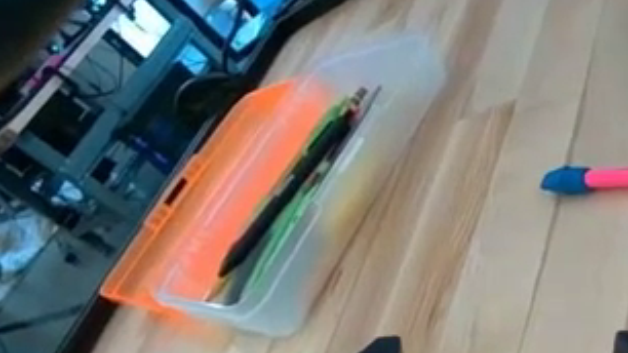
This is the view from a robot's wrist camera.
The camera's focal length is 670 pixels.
Tell which is farther away: the spot at <569, 315> or the spot at <444, 189>.
The spot at <444, 189>.

Checking: how far is the spot at <134, 126> from my camera right now? No need to be exact. Write numbers in words.
Three thousand six hundred fifty-nine millimetres.

How far is the spot at <561, 79> from me, looking through this camera? No need to be exact. Write numbers in words.
Three hundred forty millimetres.

Need depth of the spot at <103, 169> from the camera. No need to be exact. Write numbers in words.
Three thousand seven hundred twenty-four millimetres.

Which is at less depth: the spot at <421, 17> or the spot at <60, 226>?
The spot at <421, 17>.

I'm wondering how far the spot at <561, 79> is from the spot at <134, 126>. No need to be exact. Write numbers in words.
Three thousand four hundred seventy-three millimetres.

